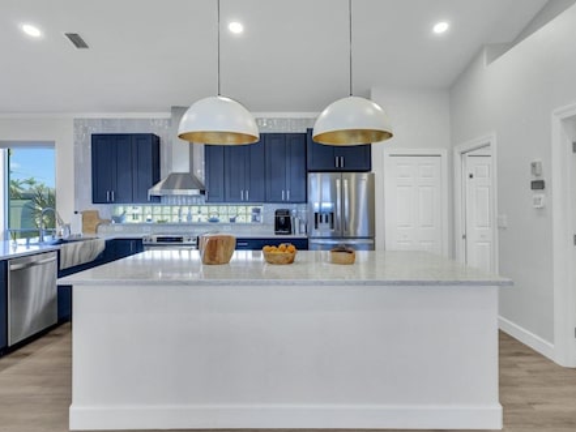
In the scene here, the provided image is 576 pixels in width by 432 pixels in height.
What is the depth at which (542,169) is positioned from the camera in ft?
10.7

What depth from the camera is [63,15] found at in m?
3.76

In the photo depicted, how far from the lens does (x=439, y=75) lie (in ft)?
15.5

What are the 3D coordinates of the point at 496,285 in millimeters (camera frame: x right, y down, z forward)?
(1094, 360, 2088)

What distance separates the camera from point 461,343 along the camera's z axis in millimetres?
2213

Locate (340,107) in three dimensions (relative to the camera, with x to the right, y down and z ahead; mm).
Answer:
(304, -632, 2302)

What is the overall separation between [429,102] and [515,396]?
3.57 metres

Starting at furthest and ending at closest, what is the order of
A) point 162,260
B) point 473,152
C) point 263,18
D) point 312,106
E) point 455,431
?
point 312,106
point 473,152
point 263,18
point 162,260
point 455,431

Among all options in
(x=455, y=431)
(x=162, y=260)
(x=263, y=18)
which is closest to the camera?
(x=455, y=431)

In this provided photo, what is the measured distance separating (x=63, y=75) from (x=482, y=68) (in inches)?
188

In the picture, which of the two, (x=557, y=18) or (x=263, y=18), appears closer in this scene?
(x=557, y=18)

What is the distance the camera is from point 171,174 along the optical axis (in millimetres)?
5380

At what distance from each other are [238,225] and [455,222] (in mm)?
2925

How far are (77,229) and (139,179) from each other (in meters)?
1.25

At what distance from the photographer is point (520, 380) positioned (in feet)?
9.32

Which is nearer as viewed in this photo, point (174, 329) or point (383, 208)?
point (174, 329)

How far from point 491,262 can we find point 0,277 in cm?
457

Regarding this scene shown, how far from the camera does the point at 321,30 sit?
158 inches

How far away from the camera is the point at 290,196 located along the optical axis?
5502mm

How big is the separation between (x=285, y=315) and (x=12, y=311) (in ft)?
8.46

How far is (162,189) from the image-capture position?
525 cm

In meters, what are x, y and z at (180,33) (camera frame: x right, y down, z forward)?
(-1.09, -1.87, 4.03)
